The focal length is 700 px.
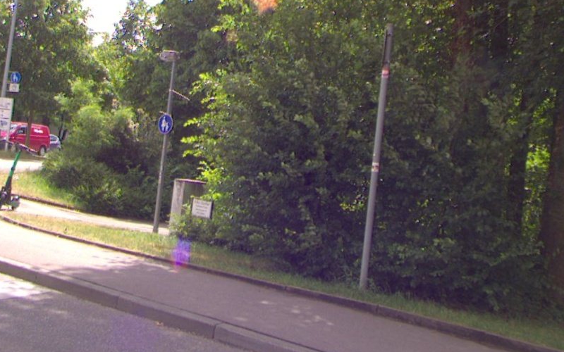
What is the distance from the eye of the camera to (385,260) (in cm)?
901

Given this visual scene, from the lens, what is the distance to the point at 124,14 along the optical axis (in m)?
36.1

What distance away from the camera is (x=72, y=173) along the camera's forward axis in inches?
789

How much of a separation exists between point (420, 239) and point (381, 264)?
0.87 metres

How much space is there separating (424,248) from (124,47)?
94.4 feet

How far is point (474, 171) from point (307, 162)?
2043 millimetres

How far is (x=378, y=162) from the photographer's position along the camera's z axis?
781cm

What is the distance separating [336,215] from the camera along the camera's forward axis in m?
9.46

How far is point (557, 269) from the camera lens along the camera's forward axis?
9712 mm

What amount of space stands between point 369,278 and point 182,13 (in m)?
18.6

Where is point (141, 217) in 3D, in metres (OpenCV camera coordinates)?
(-4.26, 1.22, 20.72)

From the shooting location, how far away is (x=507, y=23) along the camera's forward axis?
399 inches

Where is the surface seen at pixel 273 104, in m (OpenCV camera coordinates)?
(-0.12, -0.90, 9.10)

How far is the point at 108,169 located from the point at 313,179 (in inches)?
510

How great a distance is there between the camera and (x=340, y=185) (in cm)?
924

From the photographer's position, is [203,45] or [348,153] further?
[203,45]

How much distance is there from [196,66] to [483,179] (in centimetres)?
1604

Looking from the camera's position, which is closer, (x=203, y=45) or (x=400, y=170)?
(x=400, y=170)

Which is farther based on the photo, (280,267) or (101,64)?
(101,64)

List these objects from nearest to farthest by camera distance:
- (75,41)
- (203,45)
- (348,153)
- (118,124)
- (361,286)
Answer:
(361,286), (348,153), (118,124), (203,45), (75,41)

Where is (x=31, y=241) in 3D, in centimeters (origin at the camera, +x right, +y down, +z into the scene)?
(-313, 78, 840)

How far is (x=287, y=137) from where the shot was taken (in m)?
9.19

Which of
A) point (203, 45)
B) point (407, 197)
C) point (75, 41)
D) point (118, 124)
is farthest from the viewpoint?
point (75, 41)
